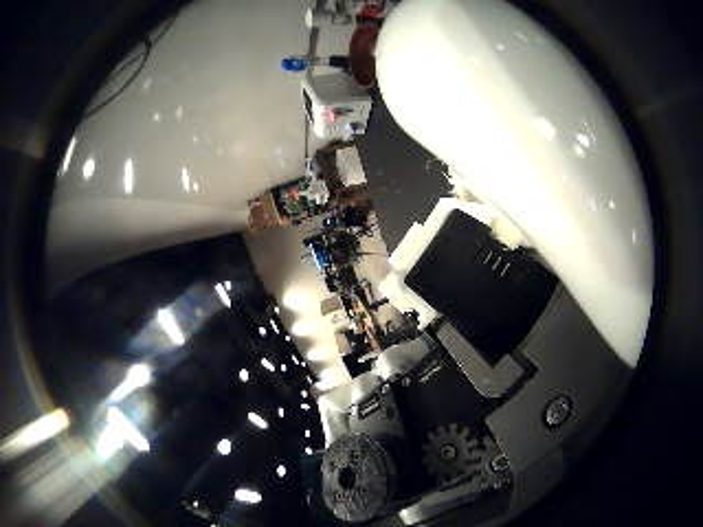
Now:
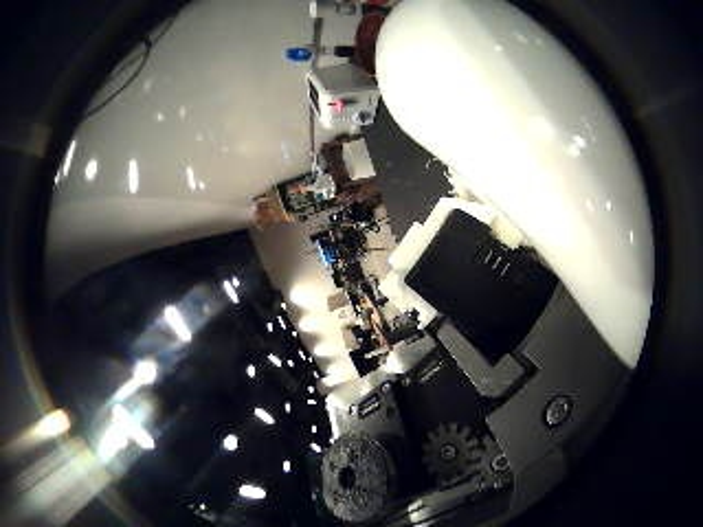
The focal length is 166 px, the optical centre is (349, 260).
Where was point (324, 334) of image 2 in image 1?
[316, 339]
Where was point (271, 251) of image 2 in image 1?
[264, 254]
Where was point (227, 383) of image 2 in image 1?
[222, 385]
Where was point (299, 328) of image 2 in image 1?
[292, 332]
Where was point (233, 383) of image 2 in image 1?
[228, 386]
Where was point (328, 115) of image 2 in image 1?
[321, 124]
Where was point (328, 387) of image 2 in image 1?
[321, 391]
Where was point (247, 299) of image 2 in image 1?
[241, 302]
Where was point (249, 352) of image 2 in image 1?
[242, 356]
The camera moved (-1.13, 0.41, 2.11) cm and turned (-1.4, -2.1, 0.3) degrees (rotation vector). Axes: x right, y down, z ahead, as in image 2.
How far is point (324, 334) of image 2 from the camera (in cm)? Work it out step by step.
In image 1: (316, 339)
Lens distortion: small
Corrected for the turn = (316, 339) rotated by (1.4, 2.1, -0.3) degrees = (323, 334)
Shift in x = 323 - 324 = -1 px, too small to triangulate
Estimated depth ≈ 668.3 cm
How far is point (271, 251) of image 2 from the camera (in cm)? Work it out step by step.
In image 1: (264, 254)
Lens distortion: small
Corrected for the turn = (264, 254) rotated by (1.4, 2.1, -0.3) degrees = (271, 250)
Shift in y = 250 - 251 = -1 px, too small to triangulate
Estimated depth ≈ 598.4 cm
